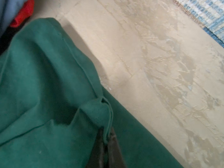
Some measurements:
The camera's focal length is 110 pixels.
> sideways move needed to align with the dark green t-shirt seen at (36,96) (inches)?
2.4 inches left, approximately.
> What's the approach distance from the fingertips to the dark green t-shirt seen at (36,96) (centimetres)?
Estimated 1.7 centimetres.
